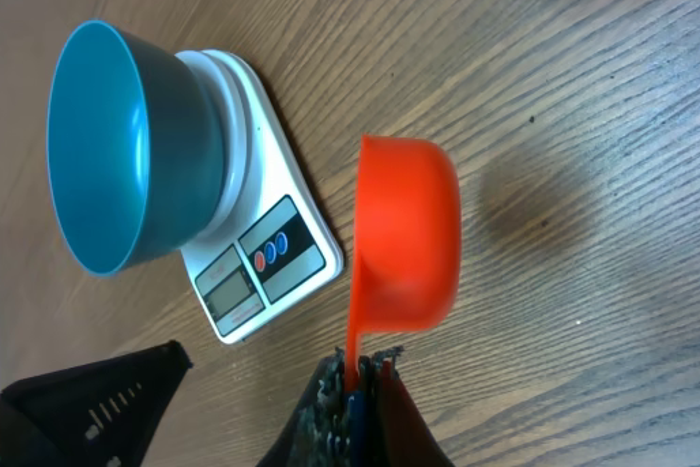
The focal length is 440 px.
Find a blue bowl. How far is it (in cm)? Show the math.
Pixel: (149, 110)
Edges: (136, 38), (136, 262)
Size in the image = 262 - 38 = 224 px
Real size: about 13.3 cm
Distance = focal length * real size / size in the image = 440 * 13.3 / 224 = 26.1 cm
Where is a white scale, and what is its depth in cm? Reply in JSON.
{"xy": [264, 256], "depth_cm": 31.7}
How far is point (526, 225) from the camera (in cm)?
22.1
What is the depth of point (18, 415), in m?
0.186
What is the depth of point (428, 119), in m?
0.252
